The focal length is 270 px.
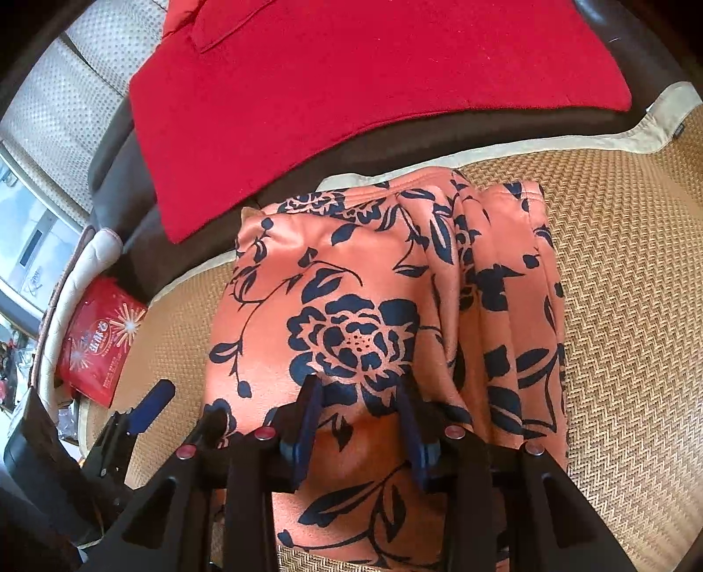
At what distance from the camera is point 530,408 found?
0.300 ft

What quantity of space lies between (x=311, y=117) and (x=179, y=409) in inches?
16.90

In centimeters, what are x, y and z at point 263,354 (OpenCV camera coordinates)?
(-5.2, 2.7, 14.6)

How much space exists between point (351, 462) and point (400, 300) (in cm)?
8.1

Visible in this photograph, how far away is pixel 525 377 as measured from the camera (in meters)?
0.099

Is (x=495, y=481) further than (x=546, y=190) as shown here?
No

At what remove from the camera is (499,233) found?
14.5 cm

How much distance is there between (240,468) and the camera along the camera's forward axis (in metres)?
0.061

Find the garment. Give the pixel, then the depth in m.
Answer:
[352, 286], 0.152 m

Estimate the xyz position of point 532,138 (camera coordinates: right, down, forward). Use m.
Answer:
(0.234, -0.223, 0.247)

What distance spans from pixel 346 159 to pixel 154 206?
47.0cm

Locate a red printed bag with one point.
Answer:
[101,339]

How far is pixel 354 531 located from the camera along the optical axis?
0.083m

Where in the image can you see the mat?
[624,308]

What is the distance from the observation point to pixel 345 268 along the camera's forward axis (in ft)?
0.533

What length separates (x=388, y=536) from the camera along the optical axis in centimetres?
7.8

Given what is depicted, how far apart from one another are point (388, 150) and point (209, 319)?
13.19 inches

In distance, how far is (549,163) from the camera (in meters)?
0.201

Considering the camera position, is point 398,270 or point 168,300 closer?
point 398,270

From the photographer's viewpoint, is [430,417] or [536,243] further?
[536,243]
